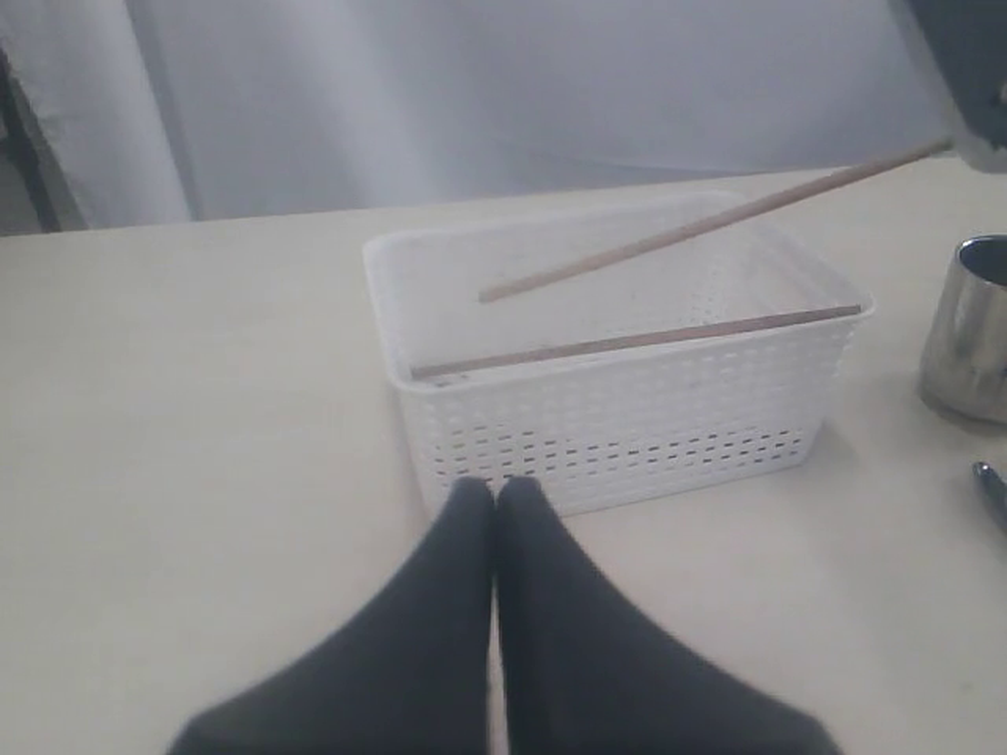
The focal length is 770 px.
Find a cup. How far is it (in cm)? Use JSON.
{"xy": [968, 331], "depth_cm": 38.9}
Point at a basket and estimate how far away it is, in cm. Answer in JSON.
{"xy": [614, 395], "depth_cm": 32.9}
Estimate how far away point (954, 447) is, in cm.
39.9
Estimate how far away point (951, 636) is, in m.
0.311
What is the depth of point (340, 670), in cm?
6.4
